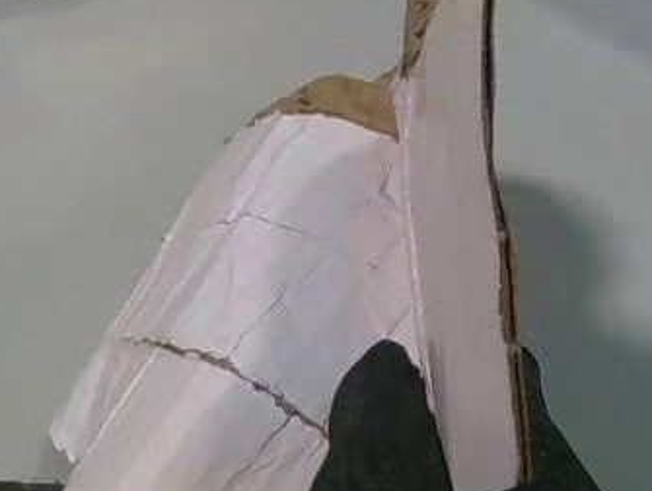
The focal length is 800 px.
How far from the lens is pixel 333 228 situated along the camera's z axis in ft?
0.42

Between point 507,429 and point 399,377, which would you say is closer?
point 507,429

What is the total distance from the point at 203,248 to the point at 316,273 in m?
0.02

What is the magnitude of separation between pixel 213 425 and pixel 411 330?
0.103ft

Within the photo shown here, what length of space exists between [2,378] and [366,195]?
8.8cm

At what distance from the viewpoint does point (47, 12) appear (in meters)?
0.28

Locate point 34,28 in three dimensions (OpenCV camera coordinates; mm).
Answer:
(-95, -70, 272)

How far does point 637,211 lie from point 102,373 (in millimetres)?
104

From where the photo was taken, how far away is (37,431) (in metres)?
0.15

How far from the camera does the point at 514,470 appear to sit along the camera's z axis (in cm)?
6.4

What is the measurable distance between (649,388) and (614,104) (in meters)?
0.07

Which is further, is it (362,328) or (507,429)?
(362,328)

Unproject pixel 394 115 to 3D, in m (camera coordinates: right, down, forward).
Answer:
(0.012, -0.022, 0.139)

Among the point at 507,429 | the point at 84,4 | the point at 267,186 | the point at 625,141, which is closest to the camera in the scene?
the point at 507,429

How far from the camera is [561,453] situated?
2.67 inches

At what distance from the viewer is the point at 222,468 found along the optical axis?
0.11 metres

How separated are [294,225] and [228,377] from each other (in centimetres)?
2.8

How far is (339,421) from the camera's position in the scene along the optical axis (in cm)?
9.4

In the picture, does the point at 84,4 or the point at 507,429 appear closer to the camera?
the point at 507,429

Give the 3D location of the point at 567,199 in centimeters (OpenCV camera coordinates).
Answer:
(4.9, -0.9, 15.8)

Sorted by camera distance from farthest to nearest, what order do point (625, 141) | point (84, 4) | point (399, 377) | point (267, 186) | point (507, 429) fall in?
point (84, 4)
point (625, 141)
point (267, 186)
point (399, 377)
point (507, 429)

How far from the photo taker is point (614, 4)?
0.20 metres

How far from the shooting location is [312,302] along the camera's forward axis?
119mm
